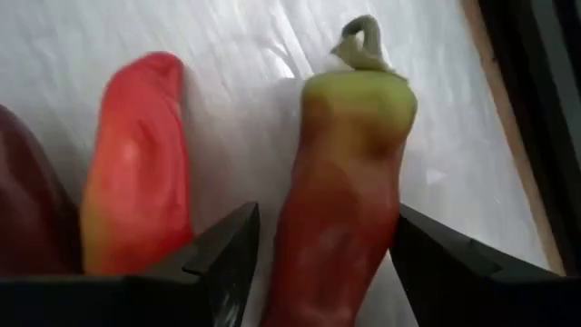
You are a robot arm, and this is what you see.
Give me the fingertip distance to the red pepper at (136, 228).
around 0.061 m
